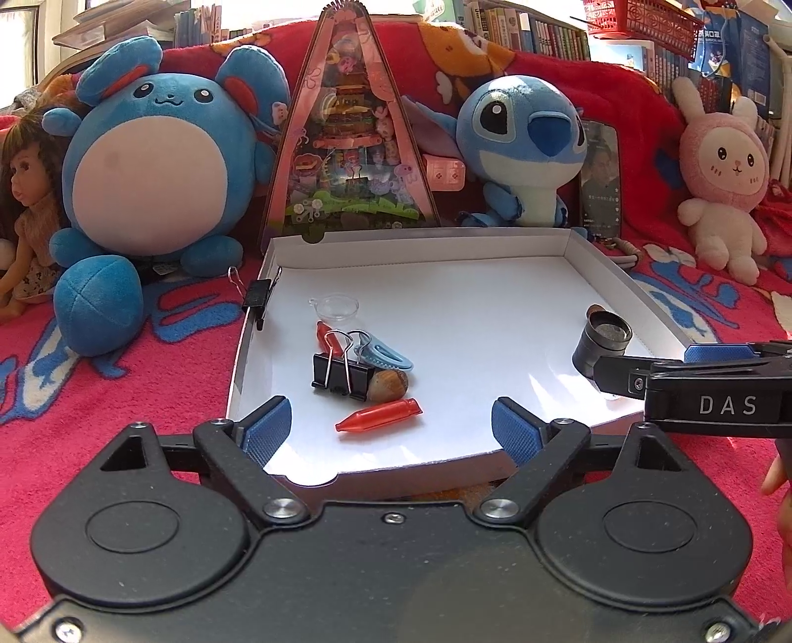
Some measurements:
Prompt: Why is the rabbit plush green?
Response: The rabbit plush isn't green; it's pink and white.

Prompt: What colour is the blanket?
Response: The blanket is mostly red-pink, with some blue and white patterns.

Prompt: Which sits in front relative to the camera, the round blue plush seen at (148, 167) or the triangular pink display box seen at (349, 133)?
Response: The round blue plush

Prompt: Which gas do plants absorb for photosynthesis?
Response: Plants absorb carbon dioxide for photosynthesis.

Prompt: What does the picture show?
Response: A black gripper reaches toward a shallow box holding small items such as binder clips, with plush toys and a doll around it on a brightly patterned blanket.

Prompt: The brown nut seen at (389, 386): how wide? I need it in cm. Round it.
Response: 2 centimeters

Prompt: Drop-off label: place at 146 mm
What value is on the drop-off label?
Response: The label says 146 mm.

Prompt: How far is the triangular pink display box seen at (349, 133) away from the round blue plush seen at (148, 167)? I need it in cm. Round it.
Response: 18 centimeters

